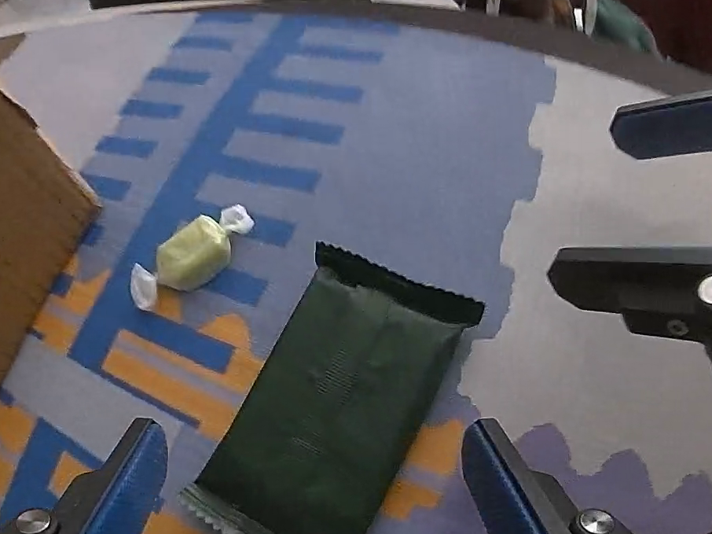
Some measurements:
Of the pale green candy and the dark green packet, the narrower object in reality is the pale green candy.
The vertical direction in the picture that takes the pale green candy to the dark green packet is down.
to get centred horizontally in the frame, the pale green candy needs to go right.
